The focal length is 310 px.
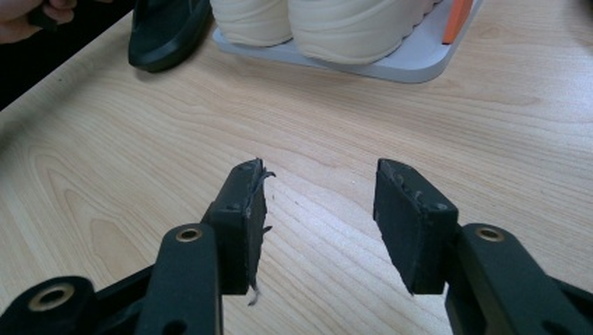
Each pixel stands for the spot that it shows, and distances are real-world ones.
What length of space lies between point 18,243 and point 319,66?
0.950ft

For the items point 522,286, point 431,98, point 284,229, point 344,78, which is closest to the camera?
point 522,286

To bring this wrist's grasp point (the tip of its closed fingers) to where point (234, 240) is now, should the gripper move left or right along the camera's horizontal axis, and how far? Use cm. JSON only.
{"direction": "left", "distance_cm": 2.4}

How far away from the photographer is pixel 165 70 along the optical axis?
340 millimetres

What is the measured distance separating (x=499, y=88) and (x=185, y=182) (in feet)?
0.747

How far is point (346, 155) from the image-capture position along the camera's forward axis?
0.201m

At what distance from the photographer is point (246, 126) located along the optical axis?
247mm

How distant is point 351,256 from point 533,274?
0.110m

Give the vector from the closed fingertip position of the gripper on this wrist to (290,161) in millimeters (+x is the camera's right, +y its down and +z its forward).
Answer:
(-13, -11, 100)

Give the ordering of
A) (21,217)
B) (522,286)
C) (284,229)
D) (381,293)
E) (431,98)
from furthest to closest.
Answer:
(21,217) → (431,98) → (284,229) → (381,293) → (522,286)

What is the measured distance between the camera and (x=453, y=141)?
0.602 ft

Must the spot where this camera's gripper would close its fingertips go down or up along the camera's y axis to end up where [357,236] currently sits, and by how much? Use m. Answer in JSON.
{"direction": "down", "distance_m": 0.032}

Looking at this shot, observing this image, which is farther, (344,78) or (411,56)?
(344,78)

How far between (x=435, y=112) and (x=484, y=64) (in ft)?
0.178

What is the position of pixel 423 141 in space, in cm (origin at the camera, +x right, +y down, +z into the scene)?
(8.0, -1.6, 19.0)

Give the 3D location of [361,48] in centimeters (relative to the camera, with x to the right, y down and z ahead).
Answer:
(4.6, -8.3, 21.2)

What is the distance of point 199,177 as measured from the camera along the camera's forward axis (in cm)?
22.9

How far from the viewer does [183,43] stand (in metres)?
0.330

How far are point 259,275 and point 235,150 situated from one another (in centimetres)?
10.1

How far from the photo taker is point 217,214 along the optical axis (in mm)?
72

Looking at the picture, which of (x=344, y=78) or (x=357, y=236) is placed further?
(x=344, y=78)

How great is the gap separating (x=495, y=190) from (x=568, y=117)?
0.209 ft

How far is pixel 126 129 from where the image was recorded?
11.70 inches

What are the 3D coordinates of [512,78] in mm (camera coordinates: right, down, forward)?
(141, -58, 196)

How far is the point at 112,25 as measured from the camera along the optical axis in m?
0.475

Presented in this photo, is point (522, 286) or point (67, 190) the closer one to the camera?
point (522, 286)

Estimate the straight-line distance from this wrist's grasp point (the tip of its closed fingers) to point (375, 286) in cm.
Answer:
7.2
